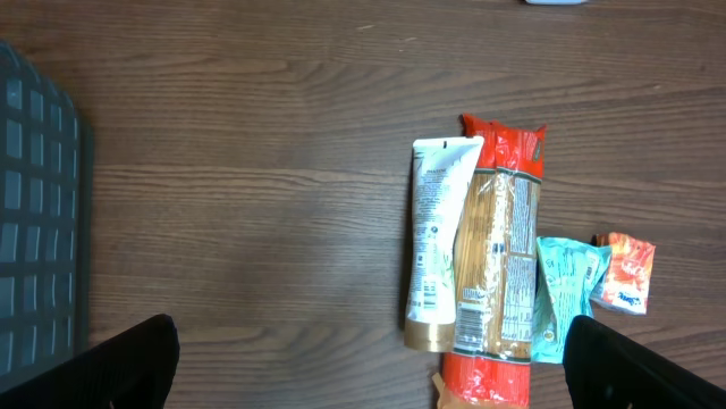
Q1. For this photo, is pixel 235,392 or pixel 547,172 closer to the camera?
A1. Going with pixel 235,392.

Q2. For this photo, is pixel 245,163 or pixel 36,349 closer to the camera?
A2. Going with pixel 36,349.

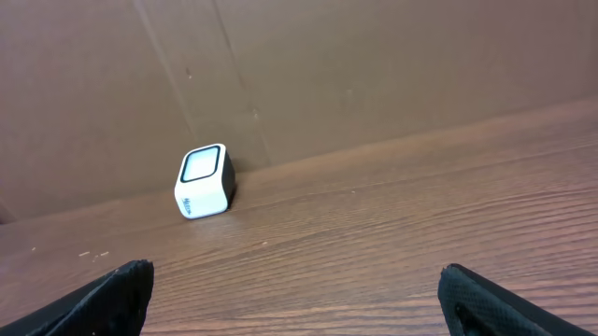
Q3. For this photo, is pixel 461,294 or pixel 24,158 closer to the camera?
A3. Going with pixel 461,294.

Q4. For this photo, is pixel 108,301 or pixel 202,213 closer to the camera?
A4. Going with pixel 108,301.

